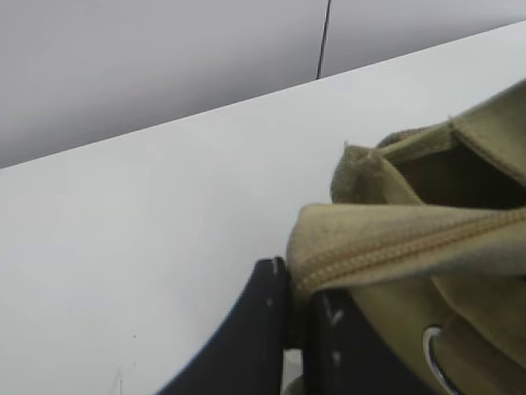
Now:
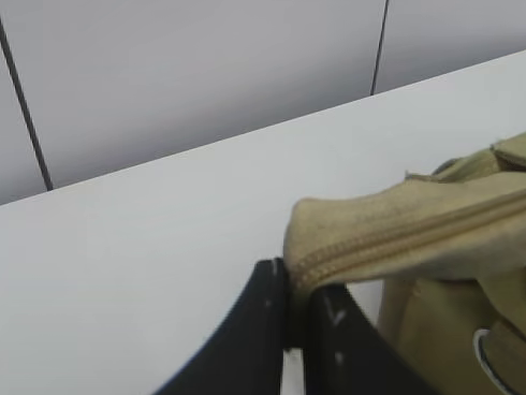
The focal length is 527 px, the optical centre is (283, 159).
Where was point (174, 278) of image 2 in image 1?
[105, 272]
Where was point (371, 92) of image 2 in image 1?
[317, 76]
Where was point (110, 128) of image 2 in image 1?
[33, 110]
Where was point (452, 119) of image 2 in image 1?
[397, 104]
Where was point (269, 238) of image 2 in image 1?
[210, 227]
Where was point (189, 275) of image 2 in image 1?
[122, 268]
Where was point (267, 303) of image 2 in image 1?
on the gripper
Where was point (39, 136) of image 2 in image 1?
out of view
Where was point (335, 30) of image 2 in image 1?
[279, 10]
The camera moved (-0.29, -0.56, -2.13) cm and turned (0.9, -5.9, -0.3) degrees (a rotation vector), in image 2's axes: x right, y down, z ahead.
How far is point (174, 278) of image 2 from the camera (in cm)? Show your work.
Same point in image 1: (105, 272)
Lens distortion: small
With the camera's turn undone = (105, 272) rotated by (-0.9, 5.9, 0.3) degrees = (163, 277)
Disparity in x = 163 - 174 = -11 px
Pixels from centre = 163 - 283 = -120 px
Depth = (focal length · move right - pixels from centre · move ahead) / disparity = (527 · (-0.29) - (-120) · (-2.13)) / (-11) = (-152.83 - 255.6) / (-11) = -408.43 / (-11) = 37.1 cm
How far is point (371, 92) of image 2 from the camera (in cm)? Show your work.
Same point in image 1: (317, 76)
Lens distortion: small
With the camera's turn undone = (317, 76) rotated by (-0.9, 5.9, 0.3) degrees = (372, 84)
Disparity in y = 84 - 92 = -8 px, too small to triangulate
Depth by eye ≈ 63.4 cm
